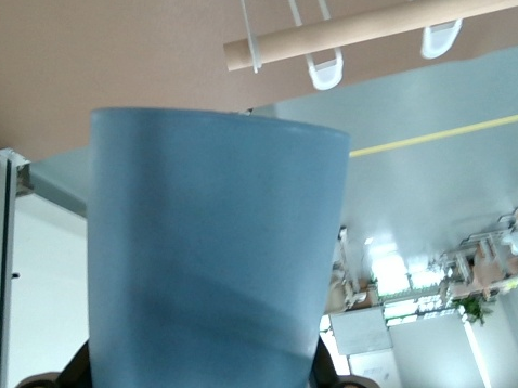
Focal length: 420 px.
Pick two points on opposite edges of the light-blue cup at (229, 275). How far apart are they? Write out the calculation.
True size ≈ 6.8 cm
Endpoints: (88, 273), (328, 277)
Size in pixels = √((328 − 88)² + (277 − 273)²) = 240 px
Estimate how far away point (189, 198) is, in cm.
10.0
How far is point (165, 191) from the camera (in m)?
0.101
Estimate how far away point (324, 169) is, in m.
0.109
